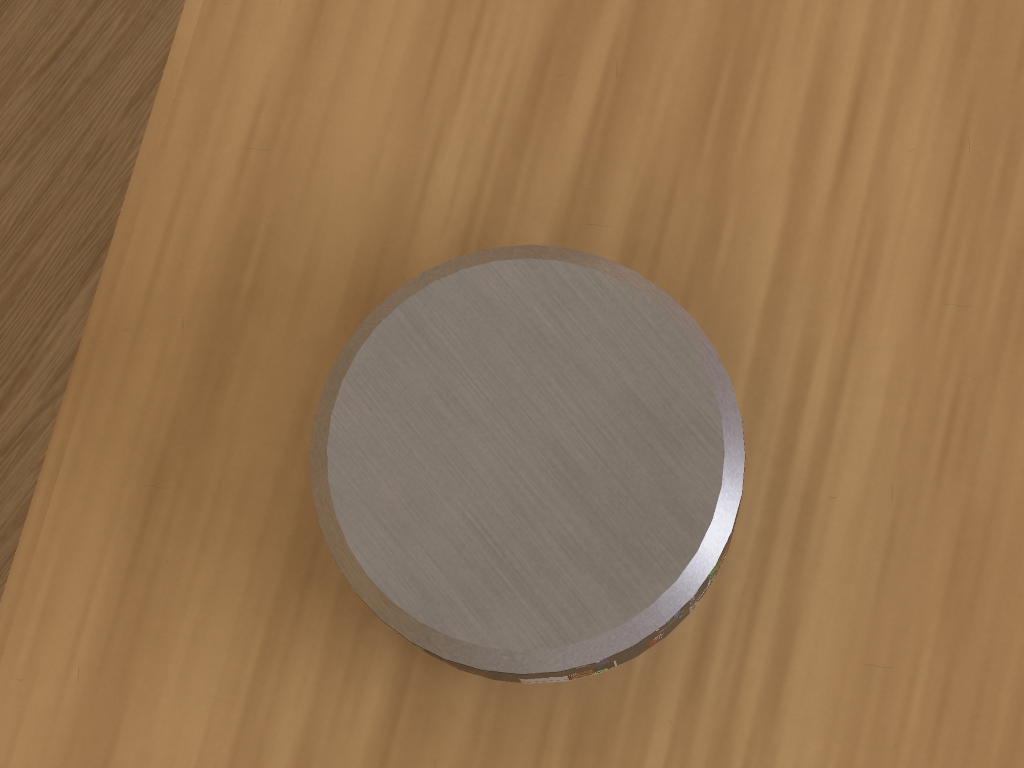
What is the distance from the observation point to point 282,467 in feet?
1.379

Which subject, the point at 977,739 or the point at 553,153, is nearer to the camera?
the point at 977,739

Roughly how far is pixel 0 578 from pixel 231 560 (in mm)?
1591

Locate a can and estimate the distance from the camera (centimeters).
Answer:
[529, 463], 38.1 centimeters

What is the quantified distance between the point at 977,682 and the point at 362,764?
0.126 metres

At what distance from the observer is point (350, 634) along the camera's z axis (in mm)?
411

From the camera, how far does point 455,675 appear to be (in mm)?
408

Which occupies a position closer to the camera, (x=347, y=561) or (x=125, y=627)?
(x=347, y=561)

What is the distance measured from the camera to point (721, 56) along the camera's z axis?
43.3 centimetres

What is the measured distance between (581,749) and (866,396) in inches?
3.71

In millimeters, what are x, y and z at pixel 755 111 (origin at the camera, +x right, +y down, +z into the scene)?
(53, -59, 429)

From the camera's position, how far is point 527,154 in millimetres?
431

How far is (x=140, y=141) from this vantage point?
6.648 feet

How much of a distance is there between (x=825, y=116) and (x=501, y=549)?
124 mm

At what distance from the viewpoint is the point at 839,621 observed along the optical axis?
404mm

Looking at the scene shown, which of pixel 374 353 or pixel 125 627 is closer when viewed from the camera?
pixel 374 353

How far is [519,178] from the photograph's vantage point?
430mm

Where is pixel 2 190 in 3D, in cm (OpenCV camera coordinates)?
(-52.2, -19.8, 202.7)
